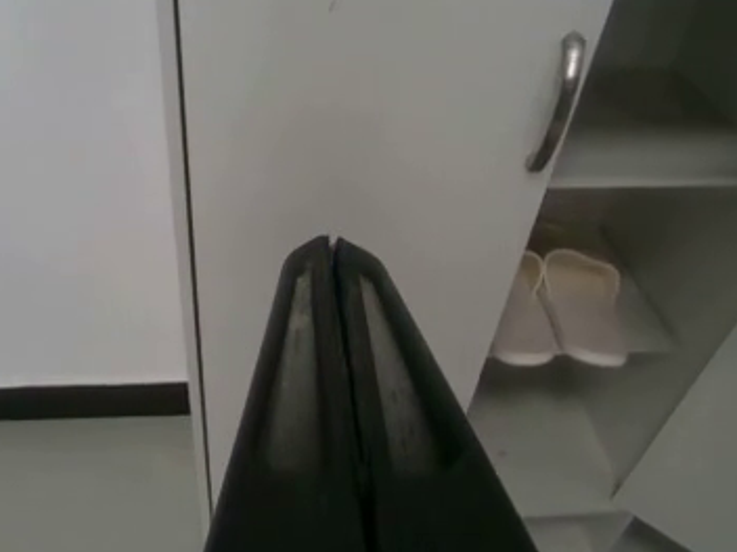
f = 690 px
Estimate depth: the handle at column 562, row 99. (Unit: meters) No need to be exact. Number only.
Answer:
0.42
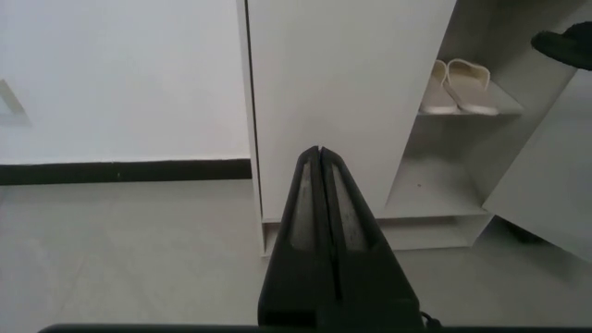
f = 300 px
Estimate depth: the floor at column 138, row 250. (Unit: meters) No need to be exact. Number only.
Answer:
0.70
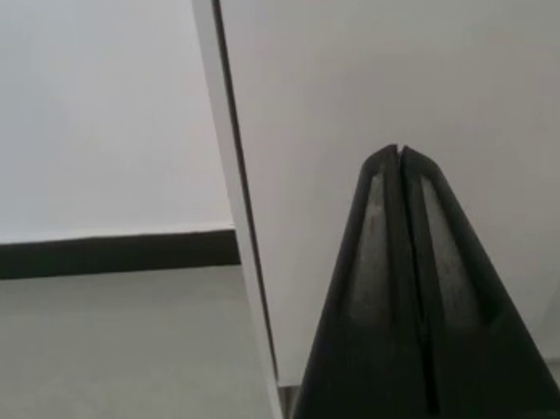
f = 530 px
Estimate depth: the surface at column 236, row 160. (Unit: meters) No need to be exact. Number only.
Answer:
0.29
